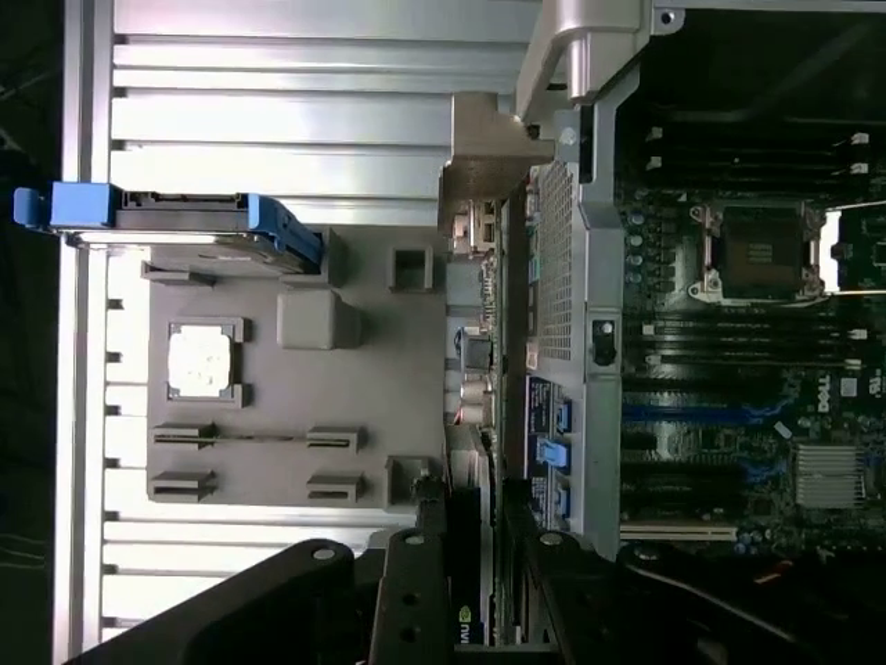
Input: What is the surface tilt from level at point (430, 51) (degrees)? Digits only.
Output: 0
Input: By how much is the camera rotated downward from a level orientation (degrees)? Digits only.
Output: 88
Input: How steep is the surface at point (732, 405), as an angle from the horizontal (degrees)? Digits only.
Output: 2
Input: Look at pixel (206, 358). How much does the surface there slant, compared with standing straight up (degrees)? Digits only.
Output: 87
